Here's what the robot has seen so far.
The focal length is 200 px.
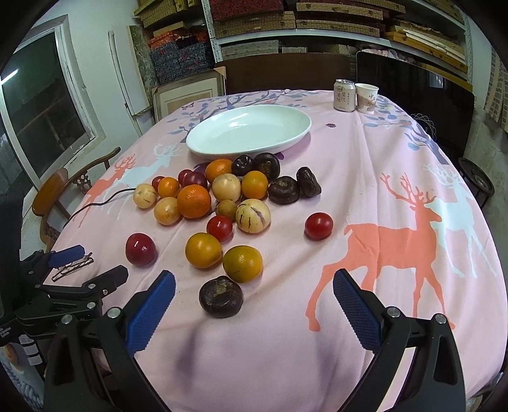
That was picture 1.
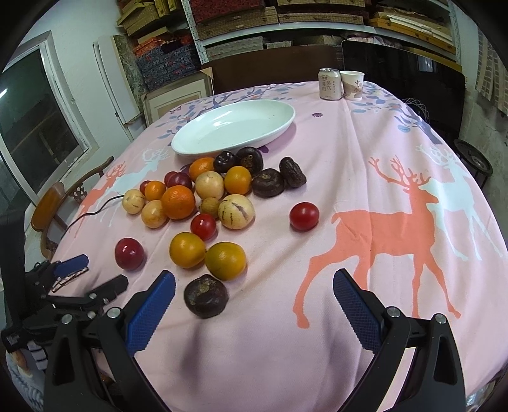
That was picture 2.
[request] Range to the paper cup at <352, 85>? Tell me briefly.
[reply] It's 39.5 cm away.
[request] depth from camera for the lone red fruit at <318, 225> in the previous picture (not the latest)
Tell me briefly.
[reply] That's 19.9 cm.
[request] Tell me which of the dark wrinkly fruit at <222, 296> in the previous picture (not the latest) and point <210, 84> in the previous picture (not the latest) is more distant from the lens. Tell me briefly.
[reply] Farther: point <210, 84> in the previous picture (not the latest)
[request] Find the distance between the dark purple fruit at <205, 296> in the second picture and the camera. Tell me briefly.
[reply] That's 15.6 cm.
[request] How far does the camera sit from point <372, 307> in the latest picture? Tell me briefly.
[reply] About 6.8 cm.
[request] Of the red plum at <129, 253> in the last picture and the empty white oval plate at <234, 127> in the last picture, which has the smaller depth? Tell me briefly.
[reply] The closer one is the red plum.
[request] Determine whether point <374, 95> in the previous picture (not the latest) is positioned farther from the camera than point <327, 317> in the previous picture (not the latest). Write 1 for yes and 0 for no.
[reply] 1
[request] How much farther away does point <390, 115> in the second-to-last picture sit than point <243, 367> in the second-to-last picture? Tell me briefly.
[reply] Around 27.9 cm deeper.
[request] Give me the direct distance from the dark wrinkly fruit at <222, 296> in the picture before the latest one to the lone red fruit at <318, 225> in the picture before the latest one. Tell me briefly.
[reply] roughly 12.1 cm
